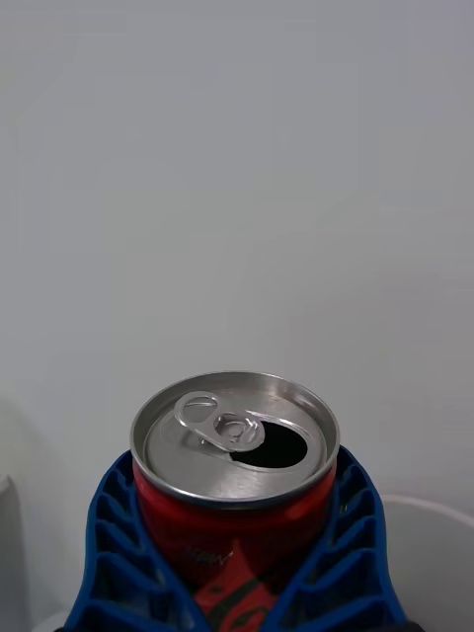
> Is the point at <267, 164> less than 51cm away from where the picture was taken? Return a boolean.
True
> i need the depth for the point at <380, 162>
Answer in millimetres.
258mm.
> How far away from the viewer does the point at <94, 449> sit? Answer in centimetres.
50.9cm.
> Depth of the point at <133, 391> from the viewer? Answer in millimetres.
441mm.
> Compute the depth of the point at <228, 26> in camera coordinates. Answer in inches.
11.7in.
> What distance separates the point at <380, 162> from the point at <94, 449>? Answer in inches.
18.5in.
